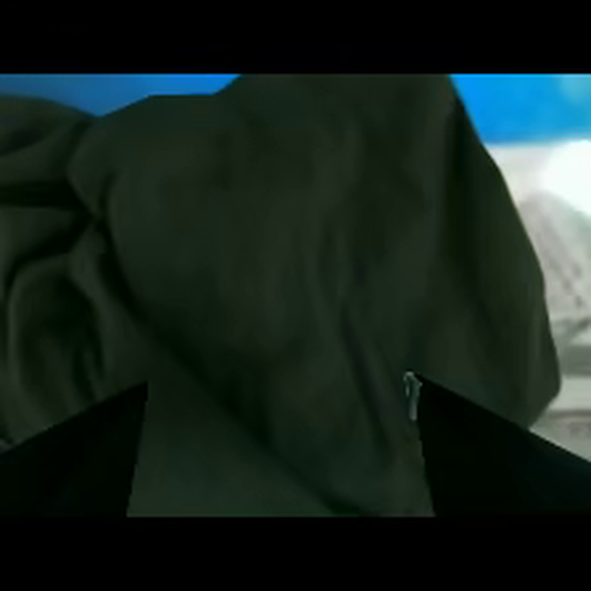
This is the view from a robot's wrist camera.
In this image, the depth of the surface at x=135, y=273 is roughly 13.9 in.
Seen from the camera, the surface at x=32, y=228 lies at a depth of 14.2 in.
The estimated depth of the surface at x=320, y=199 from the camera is 13.3 in.
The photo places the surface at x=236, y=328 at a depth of 13.7 in.
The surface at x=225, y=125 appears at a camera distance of 13.5 in.
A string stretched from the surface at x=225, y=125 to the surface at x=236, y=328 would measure 4.3 in.
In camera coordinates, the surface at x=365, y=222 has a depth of 13.3 in.
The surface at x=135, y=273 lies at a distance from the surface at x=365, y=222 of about 5.1 in.
